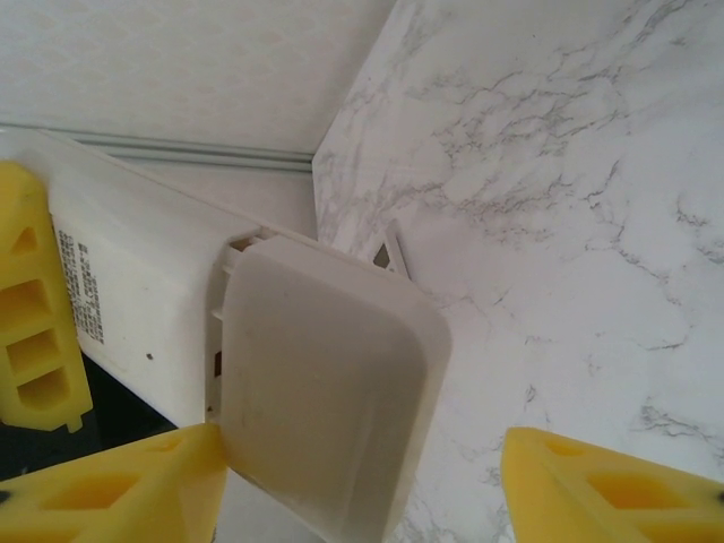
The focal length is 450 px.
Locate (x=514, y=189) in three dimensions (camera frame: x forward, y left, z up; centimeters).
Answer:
(32.1, -11.0, 6.2)

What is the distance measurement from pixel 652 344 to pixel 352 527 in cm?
21.2

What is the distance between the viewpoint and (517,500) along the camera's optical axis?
0.084 m

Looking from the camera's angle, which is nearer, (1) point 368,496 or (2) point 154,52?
(1) point 368,496

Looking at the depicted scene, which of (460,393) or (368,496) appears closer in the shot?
(368,496)

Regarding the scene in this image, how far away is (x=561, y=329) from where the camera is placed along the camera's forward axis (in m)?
0.282

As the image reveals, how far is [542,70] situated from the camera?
294 mm

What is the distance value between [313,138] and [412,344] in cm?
80.4

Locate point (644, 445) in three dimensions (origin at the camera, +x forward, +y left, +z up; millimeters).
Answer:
(231, -148, -89)

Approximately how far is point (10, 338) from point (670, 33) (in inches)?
11.45

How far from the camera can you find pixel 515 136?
0.319 metres

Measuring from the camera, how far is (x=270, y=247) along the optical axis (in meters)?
0.075

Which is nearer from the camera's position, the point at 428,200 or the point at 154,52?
the point at 428,200

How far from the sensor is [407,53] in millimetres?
470

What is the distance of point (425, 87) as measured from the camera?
436 millimetres

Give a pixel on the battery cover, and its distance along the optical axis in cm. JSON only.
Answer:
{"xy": [328, 385], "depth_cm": 6.8}

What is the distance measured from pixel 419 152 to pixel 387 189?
0.260 feet

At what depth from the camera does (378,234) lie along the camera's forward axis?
54.7cm
